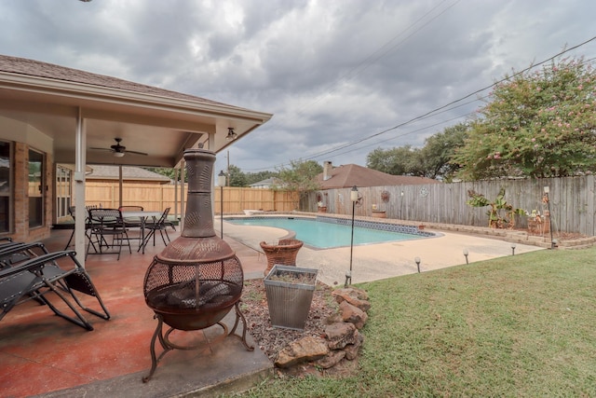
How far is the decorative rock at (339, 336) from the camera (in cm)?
210.7
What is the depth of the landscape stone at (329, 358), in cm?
199.1
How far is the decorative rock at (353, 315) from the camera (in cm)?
247.9
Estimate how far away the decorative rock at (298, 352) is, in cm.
195.8
